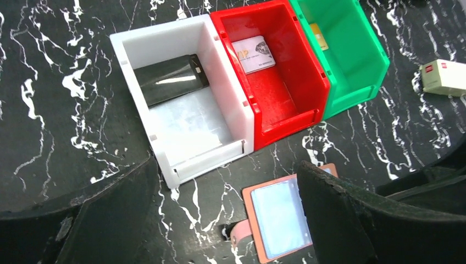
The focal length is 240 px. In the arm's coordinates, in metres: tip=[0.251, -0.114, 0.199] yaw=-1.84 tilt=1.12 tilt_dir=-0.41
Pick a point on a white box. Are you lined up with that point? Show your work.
White box: at (149, 45)
Going straight down, the gripper lands at: (191, 175)
Offset right in the image ≈ -0.059 m
Offset up in the image ≈ 0.152 m
Image right, in the arm's axes = (cos(yaw), sin(yaw)) = (cos(-1.84), sin(-1.84)) = (-0.266, -0.964)
Image up, in the arm's axes = (-sin(yaw), cos(yaw)) = (0.964, -0.266)
Move = offset right · image right + offset up · image up = -0.059 · (-0.266, -0.964) + 0.152 · (0.964, -0.266) = (0.162, 0.016) m
New position = tip + move = (0.251, -0.114) + (0.162, 0.016) = (0.413, -0.098) m
Length of the move = √(0.162² + 0.016²) = 0.163 m
Lined up (within 0.02 m)? 0.163 ≥ 0.02, so no
